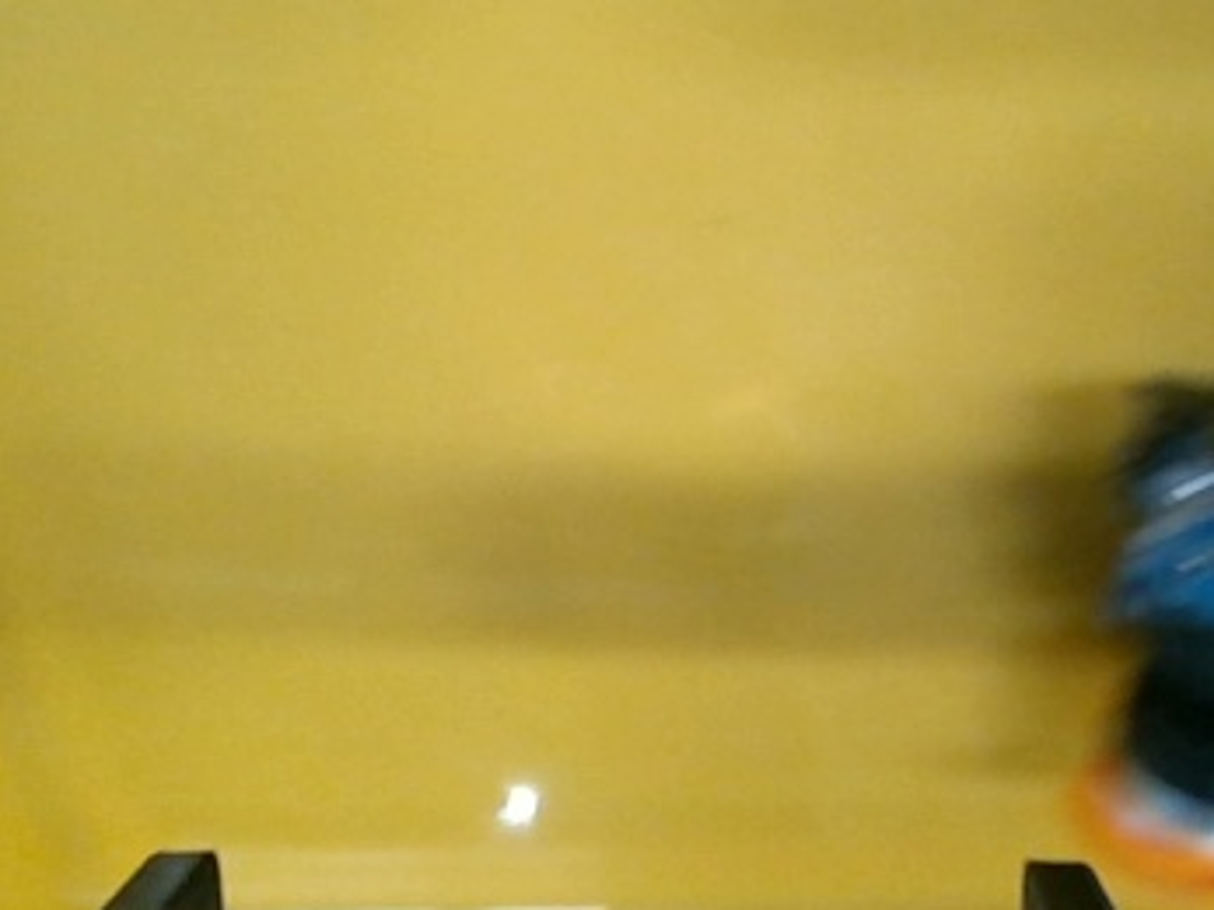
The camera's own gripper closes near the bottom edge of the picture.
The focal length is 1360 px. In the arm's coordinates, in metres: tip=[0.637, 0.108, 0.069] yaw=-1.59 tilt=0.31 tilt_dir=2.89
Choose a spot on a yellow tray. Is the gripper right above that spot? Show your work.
Yellow tray: pixel (425, 173)
Where the gripper would land: (687, 585)
Gap right in the image ≈ -0.037 m
Gap up in the image ≈ 0.070 m
Image right, in the arm's axes = (cos(yaw), sin(yaw)) = (cos(-1.59), sin(-1.59)) = (-0.019, -1.000)
Image up, in the arm's axes = (-sin(yaw), cos(yaw)) = (1.000, -0.019)
Move = gap right × image right + gap up × image up = -0.037 × (-0.019, -1.000) + 0.070 × (1.000, -0.019) = (0.071, 0.036) m
Goal = tip + move = (0.637, 0.108) + (0.071, 0.036) = (0.708, 0.144) m
Distance to move = √(0.071² + 0.036²) = 0.080 m
Lined up (within 0.02 m)? 0.080 ≥ 0.02, so no
